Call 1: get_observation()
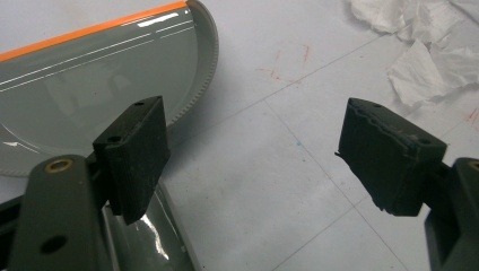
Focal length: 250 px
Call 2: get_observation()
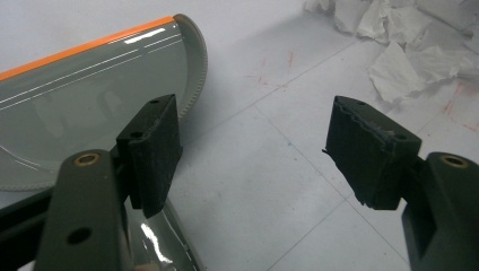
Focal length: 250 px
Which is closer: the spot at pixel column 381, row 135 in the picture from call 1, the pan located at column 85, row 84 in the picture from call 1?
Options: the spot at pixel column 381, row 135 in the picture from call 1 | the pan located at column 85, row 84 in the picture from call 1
the spot at pixel column 381, row 135 in the picture from call 1
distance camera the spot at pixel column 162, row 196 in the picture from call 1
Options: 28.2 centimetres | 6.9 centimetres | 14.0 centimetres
14.0 centimetres
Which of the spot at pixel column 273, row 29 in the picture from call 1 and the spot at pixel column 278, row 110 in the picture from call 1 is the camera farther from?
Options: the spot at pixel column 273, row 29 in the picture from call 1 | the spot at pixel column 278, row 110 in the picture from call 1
the spot at pixel column 273, row 29 in the picture from call 1
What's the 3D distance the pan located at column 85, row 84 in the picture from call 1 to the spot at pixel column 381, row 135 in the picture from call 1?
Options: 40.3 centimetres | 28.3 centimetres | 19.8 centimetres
19.8 centimetres
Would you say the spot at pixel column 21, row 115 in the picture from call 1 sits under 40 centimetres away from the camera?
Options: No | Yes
Yes
